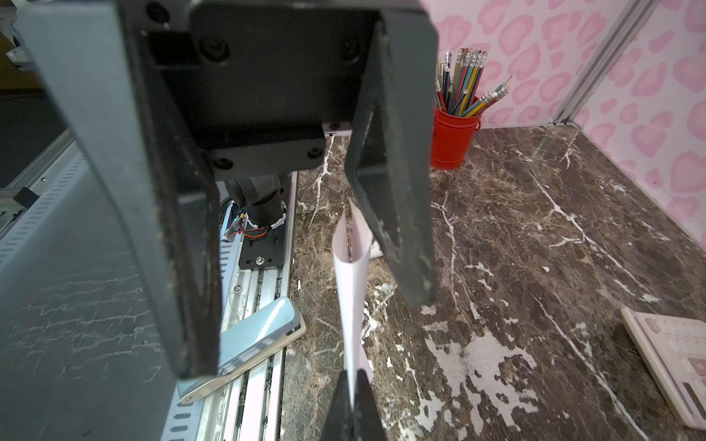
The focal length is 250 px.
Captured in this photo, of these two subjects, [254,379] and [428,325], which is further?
[428,325]

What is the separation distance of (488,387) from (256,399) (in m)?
0.29

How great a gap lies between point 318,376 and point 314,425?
0.150ft

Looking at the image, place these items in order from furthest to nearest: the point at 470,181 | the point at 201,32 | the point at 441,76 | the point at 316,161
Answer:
1. the point at 470,181
2. the point at 441,76
3. the point at 316,161
4. the point at 201,32

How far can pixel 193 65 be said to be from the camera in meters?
0.07

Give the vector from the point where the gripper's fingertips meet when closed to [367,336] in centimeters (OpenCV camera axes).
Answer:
(2.4, 9.8, 24.7)

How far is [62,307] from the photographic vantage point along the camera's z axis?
1.186 feet

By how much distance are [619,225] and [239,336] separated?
0.65 meters

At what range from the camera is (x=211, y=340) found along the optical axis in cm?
6.2

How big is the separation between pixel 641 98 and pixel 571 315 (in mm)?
512

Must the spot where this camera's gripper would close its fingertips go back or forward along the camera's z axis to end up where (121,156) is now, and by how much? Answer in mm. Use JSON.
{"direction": "back", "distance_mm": 46}

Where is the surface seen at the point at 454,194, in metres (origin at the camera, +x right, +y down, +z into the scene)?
(0.207, -0.050, 0.495)

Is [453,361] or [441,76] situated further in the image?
[441,76]

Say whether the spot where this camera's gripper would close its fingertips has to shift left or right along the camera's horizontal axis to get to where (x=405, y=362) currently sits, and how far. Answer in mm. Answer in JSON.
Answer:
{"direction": "right", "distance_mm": 72}

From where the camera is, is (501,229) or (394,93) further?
(501,229)

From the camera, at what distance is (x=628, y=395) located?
30.2 centimetres

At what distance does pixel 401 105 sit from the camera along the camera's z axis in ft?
0.22

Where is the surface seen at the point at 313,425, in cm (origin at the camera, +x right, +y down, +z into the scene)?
(-4.3, 22.1, 28.6)

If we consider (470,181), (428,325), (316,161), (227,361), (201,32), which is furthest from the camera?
(470,181)

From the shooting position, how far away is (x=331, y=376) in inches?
12.36

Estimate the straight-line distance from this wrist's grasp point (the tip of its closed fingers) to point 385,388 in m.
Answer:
0.26

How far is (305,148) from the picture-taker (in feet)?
0.36

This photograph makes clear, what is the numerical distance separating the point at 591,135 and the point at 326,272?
75.3 cm

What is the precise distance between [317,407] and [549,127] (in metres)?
0.78

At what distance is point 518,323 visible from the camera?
351mm

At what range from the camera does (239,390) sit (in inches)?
12.05

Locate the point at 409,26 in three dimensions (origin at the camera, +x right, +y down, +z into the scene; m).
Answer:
(0.016, -0.052, 0.070)
